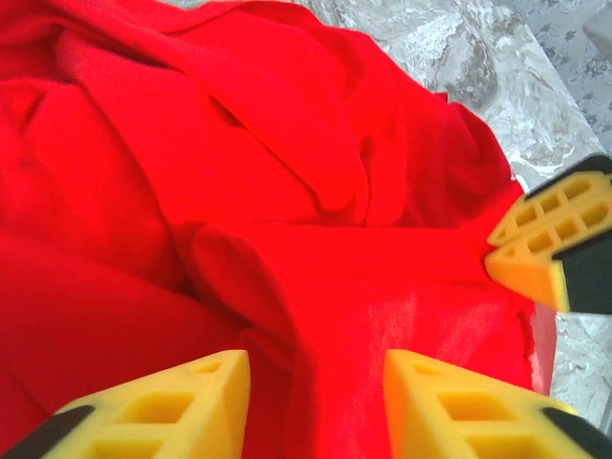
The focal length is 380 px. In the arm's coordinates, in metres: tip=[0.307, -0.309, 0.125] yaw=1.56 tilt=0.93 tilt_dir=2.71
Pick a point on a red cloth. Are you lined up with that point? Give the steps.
Red cloth: pixel (228, 176)
Going straight down, the gripper lands at: (236, 373)
Gap right in the picture ≈ -0.012 m
Gap up in the picture ≈ 0.080 m
Picture right, in the arm's axes = (cos(yaw), sin(yaw)) = (cos(1.56), sin(1.56)) = (0.011, 1.000)
Picture up, in the arm's axes = (-sin(yaw), cos(yaw)) = (-1.000, 0.011)
Move = gap right * picture right + gap up * picture up = -0.012 * (0.011, 1.000) + 0.080 * (-1.000, 0.011) = (-0.080, -0.011) m
Target = tip + move = (0.307, -0.309) + (-0.080, -0.011) = (0.227, -0.320) m
Length of the move = sqrt((-0.080)^2 + (-0.011)^2) = 0.081 m
Lined up (within 0.02 m)? 0.081 >= 0.02, so no
